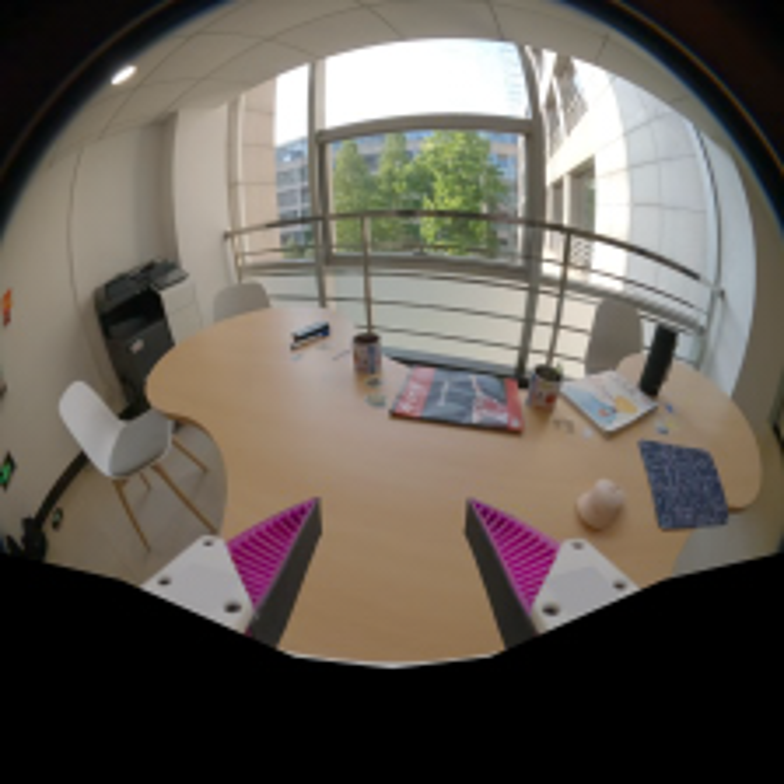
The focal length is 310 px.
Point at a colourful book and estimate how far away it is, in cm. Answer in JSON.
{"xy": [456, 397], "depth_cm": 68.9}
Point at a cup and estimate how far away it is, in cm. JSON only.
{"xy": [365, 355], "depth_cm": 76.6}
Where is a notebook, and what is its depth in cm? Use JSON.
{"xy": [610, 400], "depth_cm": 63.6}
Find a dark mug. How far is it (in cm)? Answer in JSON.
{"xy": [544, 386], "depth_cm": 60.0}
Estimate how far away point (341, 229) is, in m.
1.997
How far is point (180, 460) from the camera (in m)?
1.526
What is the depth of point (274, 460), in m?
0.543
